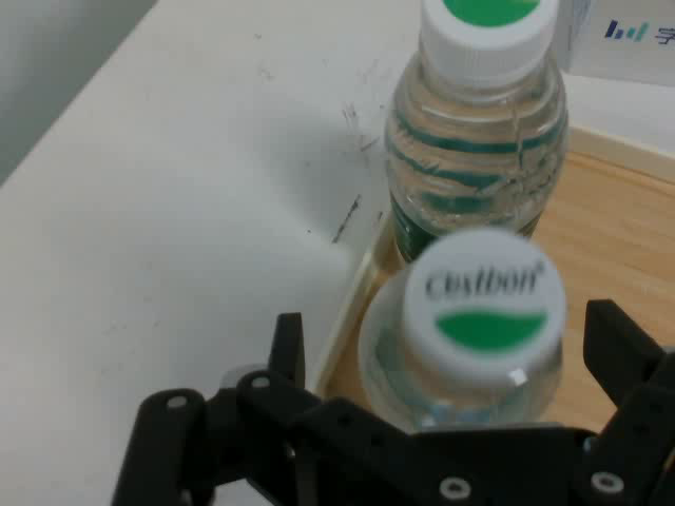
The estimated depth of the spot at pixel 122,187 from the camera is 36 cm.
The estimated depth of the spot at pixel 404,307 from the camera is 13 cm.
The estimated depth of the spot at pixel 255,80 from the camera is 38 cm.
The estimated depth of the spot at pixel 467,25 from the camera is 15 cm.
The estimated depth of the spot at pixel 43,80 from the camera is 47 cm.
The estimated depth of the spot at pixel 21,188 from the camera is 37 cm.
